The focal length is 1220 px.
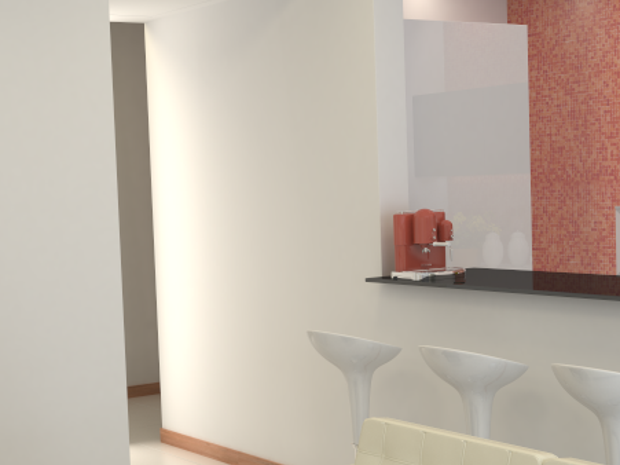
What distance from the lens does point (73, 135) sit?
18.7ft

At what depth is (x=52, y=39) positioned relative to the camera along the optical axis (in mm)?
5633

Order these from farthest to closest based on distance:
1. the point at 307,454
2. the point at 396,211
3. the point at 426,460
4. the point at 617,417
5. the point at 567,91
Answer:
the point at 567,91
the point at 307,454
the point at 396,211
the point at 617,417
the point at 426,460

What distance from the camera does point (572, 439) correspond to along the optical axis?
5.15 m

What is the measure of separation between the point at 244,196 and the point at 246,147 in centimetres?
28

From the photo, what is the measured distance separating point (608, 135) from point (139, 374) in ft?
13.4

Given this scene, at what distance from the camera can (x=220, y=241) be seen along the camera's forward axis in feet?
24.0

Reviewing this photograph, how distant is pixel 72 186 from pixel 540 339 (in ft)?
7.40

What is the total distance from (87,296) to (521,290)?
2.03 m

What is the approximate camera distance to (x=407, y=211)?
5972 millimetres

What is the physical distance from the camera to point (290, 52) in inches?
261

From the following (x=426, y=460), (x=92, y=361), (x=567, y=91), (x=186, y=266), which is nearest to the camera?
(x=426, y=460)

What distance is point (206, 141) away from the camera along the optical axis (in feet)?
24.2

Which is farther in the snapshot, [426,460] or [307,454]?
[307,454]

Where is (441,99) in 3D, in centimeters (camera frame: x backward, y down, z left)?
(-655, -70, -70)

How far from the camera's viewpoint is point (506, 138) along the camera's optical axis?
22.4ft

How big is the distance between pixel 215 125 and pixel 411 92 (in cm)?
139

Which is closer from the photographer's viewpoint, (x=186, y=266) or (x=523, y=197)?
(x=523, y=197)

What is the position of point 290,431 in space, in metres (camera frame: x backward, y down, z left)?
(-6.82, 1.12, 0.11)

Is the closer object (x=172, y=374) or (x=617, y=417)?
(x=617, y=417)

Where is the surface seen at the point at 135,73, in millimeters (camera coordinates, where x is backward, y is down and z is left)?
(-9747, -1274, 1404)

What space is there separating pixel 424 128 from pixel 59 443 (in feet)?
8.17

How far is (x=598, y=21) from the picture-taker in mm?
8892
